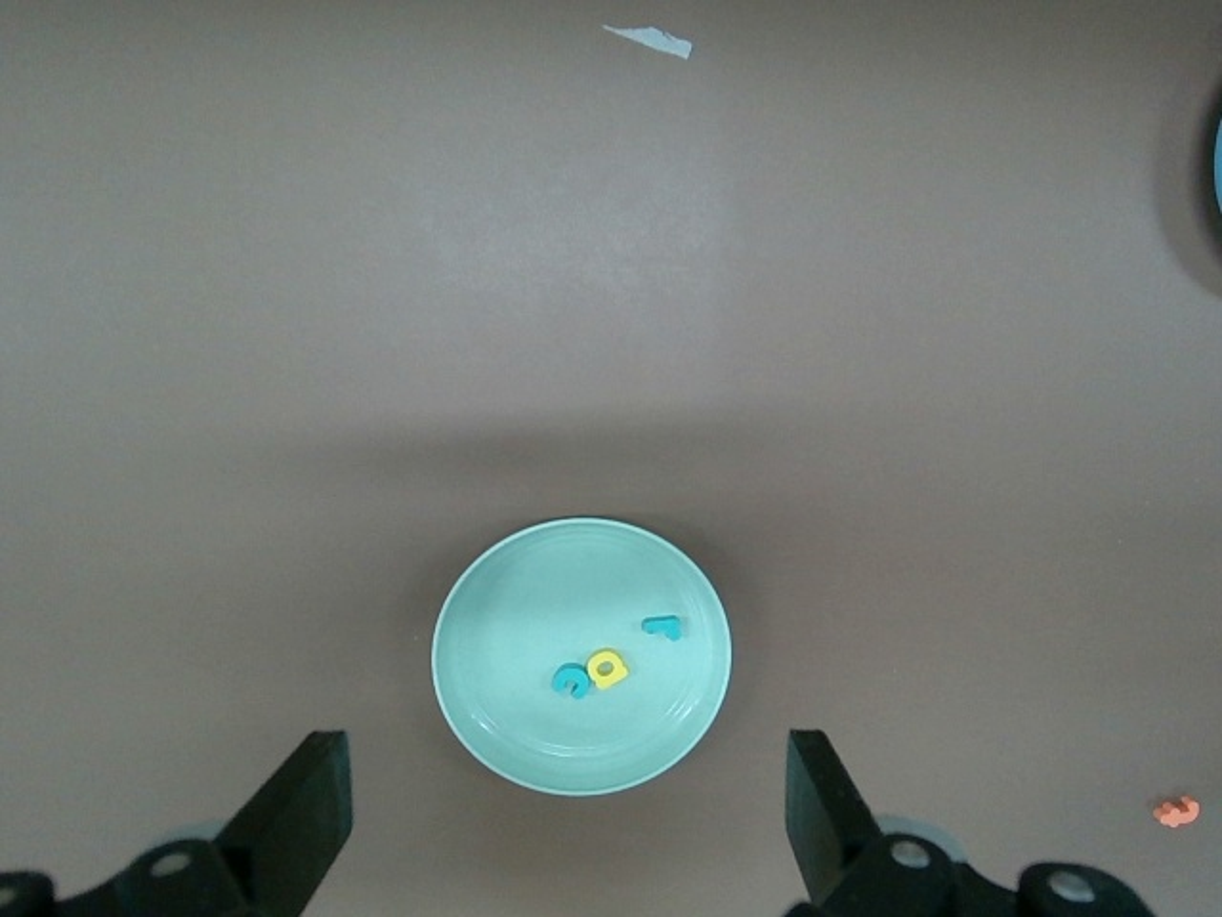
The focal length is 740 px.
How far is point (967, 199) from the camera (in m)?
0.476
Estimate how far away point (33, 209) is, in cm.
43.8
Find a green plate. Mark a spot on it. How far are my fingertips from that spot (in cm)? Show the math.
Where the fingertips would meet: pixel (570, 746), depth ≈ 16.4 cm
Green plate: pixel (566, 591), depth ≈ 50.3 cm
Ahead = object depth - fingertip depth = 50.3 - 16.4 = 33.9 cm
Right of the fingertips ≈ -2.4 cm
Down from the fingertips ≈ 2.2 cm
Distance = sqrt(ahead^2 + right^2 + down^2) = sqrt(33.9^2 + (-2.4)^2 + 2.2^2) = 34.1 cm
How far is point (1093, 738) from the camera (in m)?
0.558
